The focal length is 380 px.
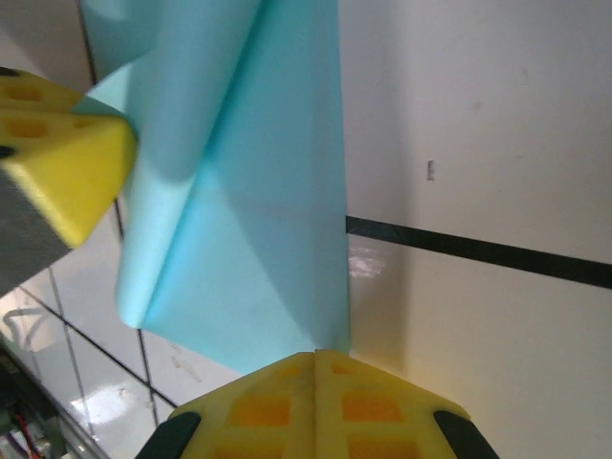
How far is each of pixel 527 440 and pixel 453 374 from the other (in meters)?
0.02

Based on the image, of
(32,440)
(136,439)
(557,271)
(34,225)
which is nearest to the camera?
(557,271)

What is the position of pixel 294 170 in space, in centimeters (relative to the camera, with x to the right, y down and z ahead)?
(-0.3, -1.5, 8.8)

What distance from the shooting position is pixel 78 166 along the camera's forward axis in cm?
10.5

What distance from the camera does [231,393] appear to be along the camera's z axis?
0.233 feet

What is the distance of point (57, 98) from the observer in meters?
0.12

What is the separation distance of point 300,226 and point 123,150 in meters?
0.07

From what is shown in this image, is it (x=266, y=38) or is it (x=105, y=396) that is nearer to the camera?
(x=266, y=38)

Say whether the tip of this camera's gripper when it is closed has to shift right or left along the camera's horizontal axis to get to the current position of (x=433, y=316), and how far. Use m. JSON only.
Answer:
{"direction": "right", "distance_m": 0.024}

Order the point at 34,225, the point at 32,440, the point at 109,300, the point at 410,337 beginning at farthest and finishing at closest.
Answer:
the point at 32,440 → the point at 109,300 → the point at 34,225 → the point at 410,337

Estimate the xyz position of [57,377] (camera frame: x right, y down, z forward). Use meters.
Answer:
(-0.189, 0.109, 0.284)

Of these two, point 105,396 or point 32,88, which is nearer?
point 32,88

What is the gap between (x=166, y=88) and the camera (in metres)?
0.09

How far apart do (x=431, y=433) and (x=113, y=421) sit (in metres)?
0.23

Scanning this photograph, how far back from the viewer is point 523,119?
0.06m

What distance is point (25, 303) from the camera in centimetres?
28.5

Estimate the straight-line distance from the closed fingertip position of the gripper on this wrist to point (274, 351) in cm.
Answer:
2.0

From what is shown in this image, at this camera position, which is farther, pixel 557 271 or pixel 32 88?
pixel 32 88

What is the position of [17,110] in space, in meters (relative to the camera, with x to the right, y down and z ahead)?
(-0.081, -0.034, 0.105)

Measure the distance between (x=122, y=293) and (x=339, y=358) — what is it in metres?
0.09

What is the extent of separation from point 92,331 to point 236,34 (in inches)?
7.50

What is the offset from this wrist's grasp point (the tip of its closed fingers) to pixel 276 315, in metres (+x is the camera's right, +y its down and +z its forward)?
(-0.010, -0.012, 0.012)

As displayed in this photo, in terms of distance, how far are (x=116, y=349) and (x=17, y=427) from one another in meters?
0.28

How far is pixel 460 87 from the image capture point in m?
0.06

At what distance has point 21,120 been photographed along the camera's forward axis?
0.333 feet

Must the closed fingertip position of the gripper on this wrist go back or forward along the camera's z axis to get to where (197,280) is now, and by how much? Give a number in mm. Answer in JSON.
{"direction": "forward", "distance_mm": 32}

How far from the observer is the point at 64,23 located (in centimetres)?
13.7
